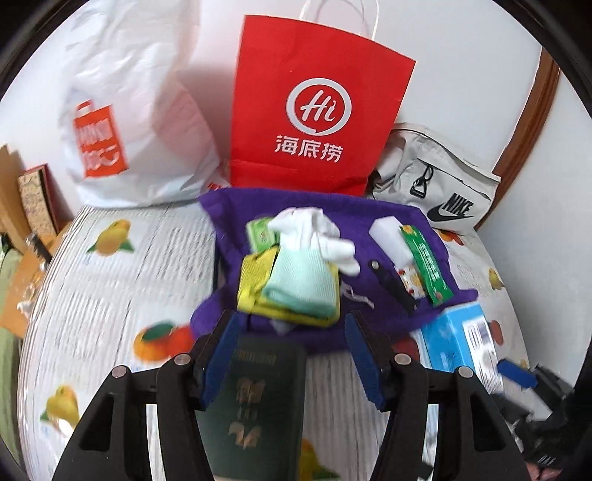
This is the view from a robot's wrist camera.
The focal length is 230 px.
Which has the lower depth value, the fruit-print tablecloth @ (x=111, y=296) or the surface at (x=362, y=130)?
The fruit-print tablecloth @ (x=111, y=296).
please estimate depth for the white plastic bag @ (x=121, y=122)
Roughly 15.4cm.
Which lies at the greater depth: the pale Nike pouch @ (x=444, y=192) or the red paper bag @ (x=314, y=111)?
The pale Nike pouch.
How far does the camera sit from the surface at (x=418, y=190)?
Roughly 34.6cm.
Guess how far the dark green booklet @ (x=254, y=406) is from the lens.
Roughly 12.5cm.
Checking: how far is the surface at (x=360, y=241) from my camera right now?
Roughly 32.7cm.
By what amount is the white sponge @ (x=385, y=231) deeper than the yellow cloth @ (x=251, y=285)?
Roughly 11.4cm.
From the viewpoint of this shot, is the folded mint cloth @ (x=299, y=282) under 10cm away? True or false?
False.
